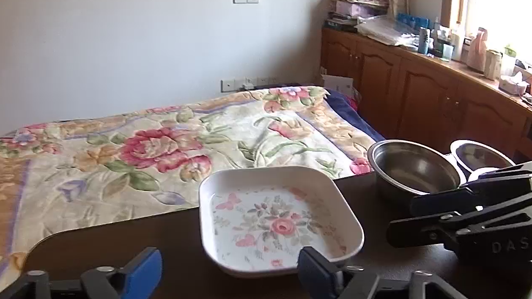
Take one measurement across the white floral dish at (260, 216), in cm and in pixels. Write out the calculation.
True size ~ 14.6 cm
Opposite edges: (200, 226), (354, 215)
Apparent size = sqrt((354 - 200)**2 + (226 - 215)**2) = 154 px
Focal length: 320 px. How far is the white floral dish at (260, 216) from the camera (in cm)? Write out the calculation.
Depth = focal length * true size / apparent size = 320 * 14.6 / 154 = 30.3 cm
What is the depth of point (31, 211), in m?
0.668
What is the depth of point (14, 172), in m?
0.787
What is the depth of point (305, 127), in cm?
109.9
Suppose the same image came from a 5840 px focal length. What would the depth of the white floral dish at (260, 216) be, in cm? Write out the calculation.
Depth = focal length * true size / apparent size = 5840 * 14.6 / 154 = 553.7 cm
